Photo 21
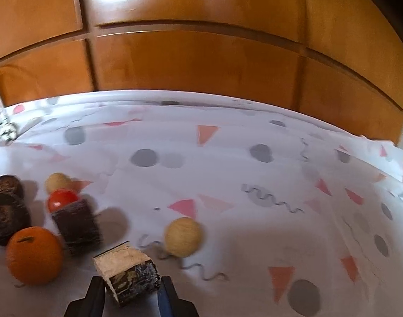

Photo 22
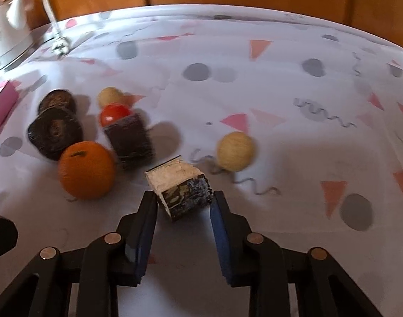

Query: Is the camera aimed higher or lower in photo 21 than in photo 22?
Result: higher
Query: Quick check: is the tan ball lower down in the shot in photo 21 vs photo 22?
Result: yes
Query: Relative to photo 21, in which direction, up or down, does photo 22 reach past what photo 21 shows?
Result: down
